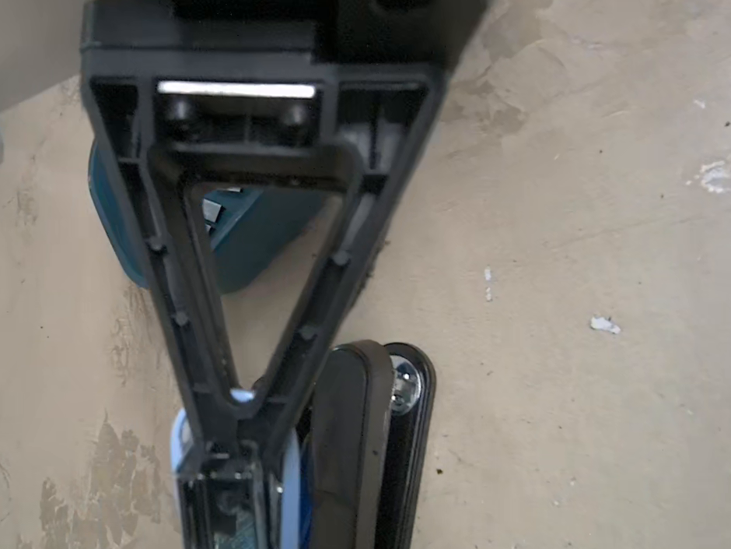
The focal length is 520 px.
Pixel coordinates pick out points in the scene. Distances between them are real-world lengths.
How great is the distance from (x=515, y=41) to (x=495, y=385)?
0.167m

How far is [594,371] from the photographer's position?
25.0cm

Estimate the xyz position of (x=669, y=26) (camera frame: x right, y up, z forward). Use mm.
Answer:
(128, 101, 274)

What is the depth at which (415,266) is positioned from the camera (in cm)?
29.5

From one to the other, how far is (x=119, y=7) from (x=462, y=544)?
24.4cm

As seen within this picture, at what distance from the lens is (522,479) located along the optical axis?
0.249 m

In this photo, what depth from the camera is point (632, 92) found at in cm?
27.3

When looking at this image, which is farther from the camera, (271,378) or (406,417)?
(406,417)

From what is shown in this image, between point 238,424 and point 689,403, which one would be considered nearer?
point 238,424

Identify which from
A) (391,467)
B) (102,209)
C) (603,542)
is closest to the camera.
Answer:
(603,542)

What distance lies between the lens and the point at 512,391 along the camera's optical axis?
260 mm

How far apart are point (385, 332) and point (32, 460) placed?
339 mm

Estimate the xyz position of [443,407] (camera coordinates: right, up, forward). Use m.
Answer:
(0.035, -0.061, 0.270)

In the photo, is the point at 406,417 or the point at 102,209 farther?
the point at 102,209

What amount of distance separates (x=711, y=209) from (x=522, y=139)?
3.17 inches

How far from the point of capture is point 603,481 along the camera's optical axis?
0.782ft

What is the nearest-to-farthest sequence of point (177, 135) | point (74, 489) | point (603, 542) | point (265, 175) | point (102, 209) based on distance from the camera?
1. point (177, 135)
2. point (265, 175)
3. point (603, 542)
4. point (102, 209)
5. point (74, 489)

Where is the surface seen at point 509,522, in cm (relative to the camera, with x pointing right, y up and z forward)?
(6.0, -10.2, 24.7)

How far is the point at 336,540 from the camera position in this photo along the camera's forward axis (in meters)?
0.225

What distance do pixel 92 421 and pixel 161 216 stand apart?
0.355m

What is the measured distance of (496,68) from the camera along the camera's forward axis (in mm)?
304

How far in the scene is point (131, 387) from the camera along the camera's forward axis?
1.205 feet

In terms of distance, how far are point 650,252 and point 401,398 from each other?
0.119m
